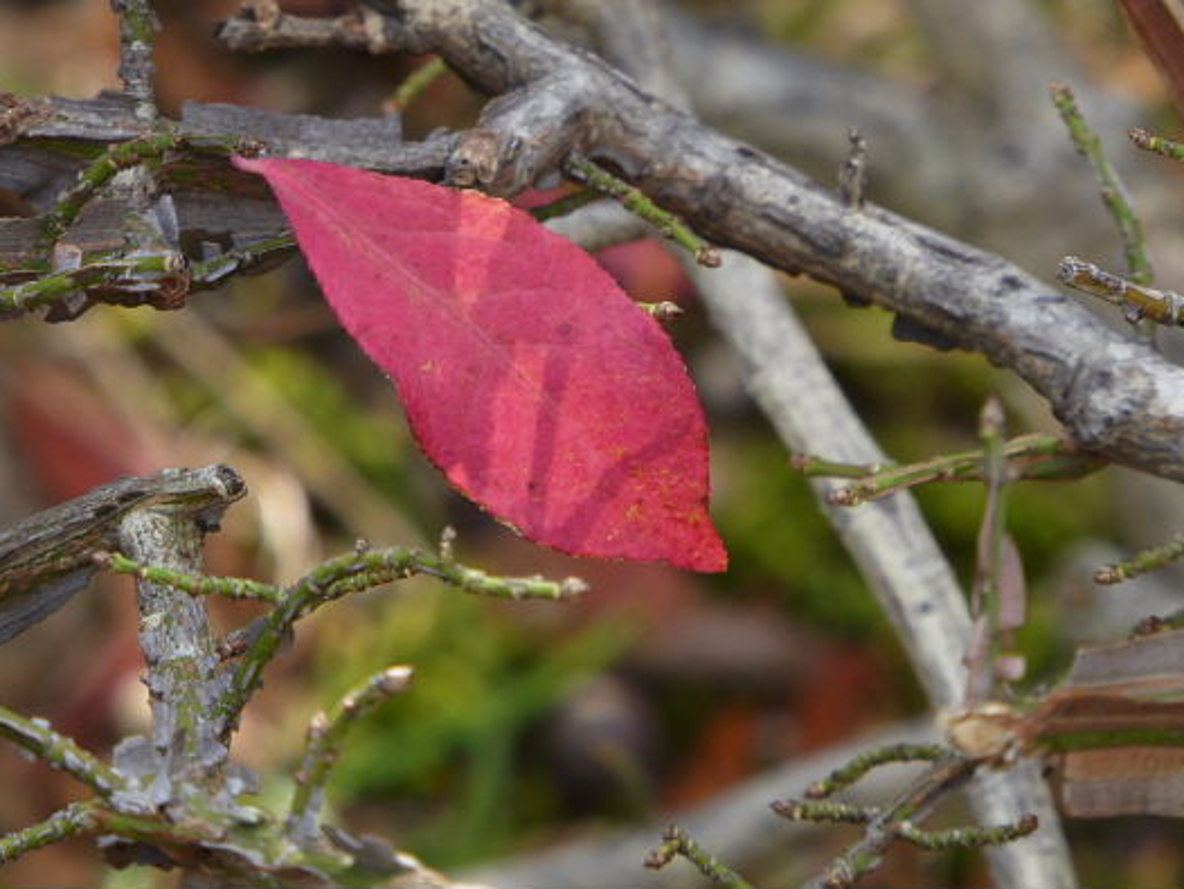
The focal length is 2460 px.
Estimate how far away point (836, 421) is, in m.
0.23
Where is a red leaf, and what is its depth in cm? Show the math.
Pixel: (514, 361)
Endpoints: (266, 158), (725, 563)
Apparent span = sqrt((725 - 266)^2 + (563 - 158)^2) = 612 px
Physical span ≈ 4.5 cm
Distance = focal length * physical span / apparent span = 2460 * 4.5 / 612 = 18.1 cm
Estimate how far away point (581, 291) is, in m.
0.18
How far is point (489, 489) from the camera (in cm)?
17.7
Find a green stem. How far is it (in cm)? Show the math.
Pixel: (365, 579)
Endpoints: (248, 647), (577, 579)
Apparent span = sqrt((577 - 248)^2 + (647 - 579)^2) = 336 px
Physical span ≈ 2.4 cm
Distance = focal length * physical span / apparent span = 2460 * 2.4 / 336 = 17.6 cm
